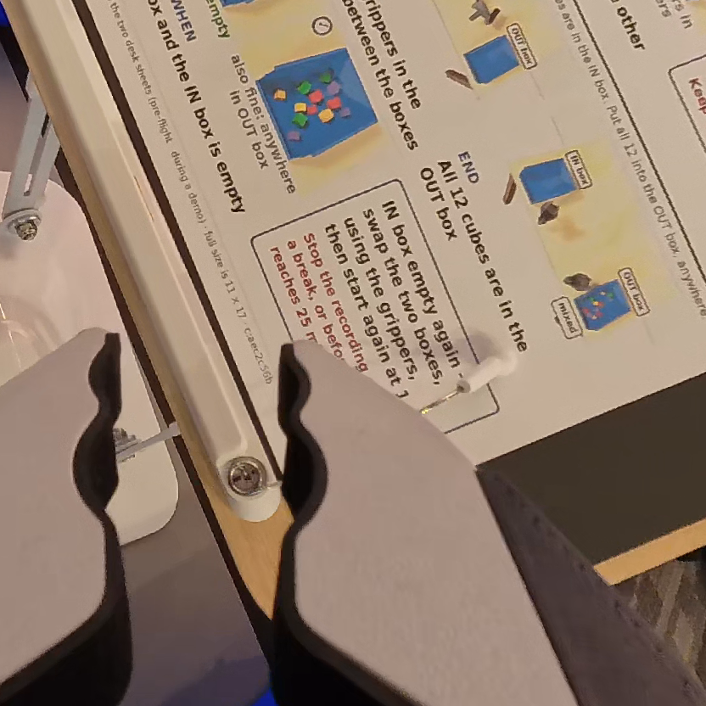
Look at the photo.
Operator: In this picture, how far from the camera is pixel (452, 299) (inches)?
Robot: roughly 9.2in
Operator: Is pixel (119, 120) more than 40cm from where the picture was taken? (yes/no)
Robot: no
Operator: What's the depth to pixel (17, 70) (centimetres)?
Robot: roughly 41.5cm
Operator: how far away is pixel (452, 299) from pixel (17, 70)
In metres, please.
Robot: roughly 0.351m
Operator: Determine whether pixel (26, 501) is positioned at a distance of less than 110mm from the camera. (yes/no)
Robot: yes
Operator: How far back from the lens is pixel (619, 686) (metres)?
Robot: roughly 0.073m
